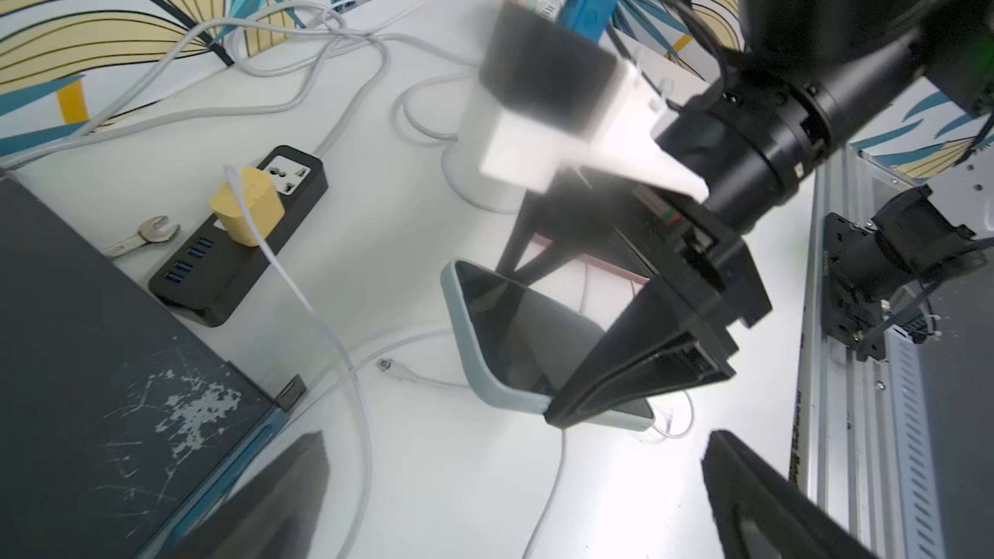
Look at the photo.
1. How far would my fingertips travel in a straight line to get to the phone at pixel (524, 339) in cm? Use a full sentence.
The distance from the fingertips to the phone at pixel (524, 339) is 9.4 centimeters.
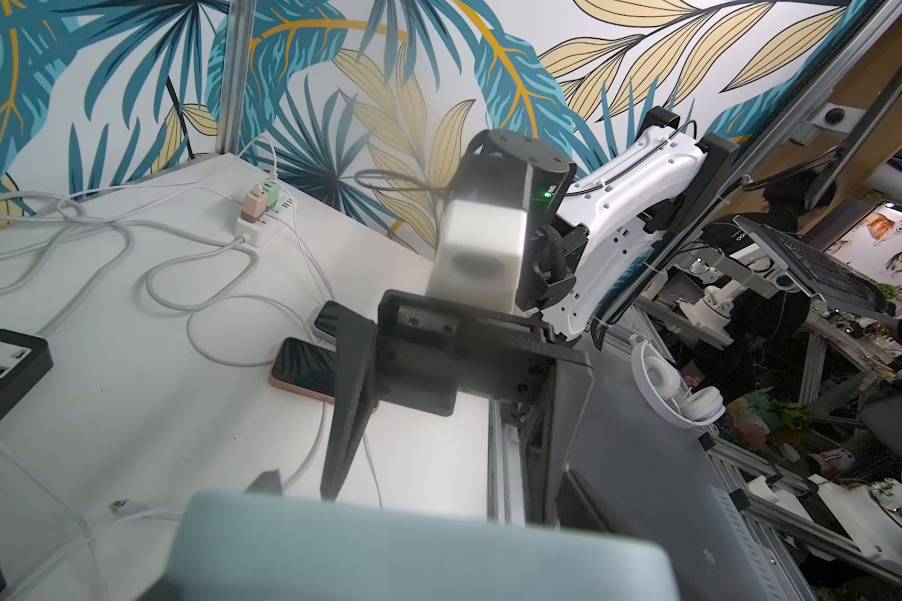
2. How far would my fingertips travel in a straight line to get to the phone at pixel (302, 372) in cm? Use a full sentence.
The distance from the fingertips to the phone at pixel (302, 372) is 40.9 centimeters.
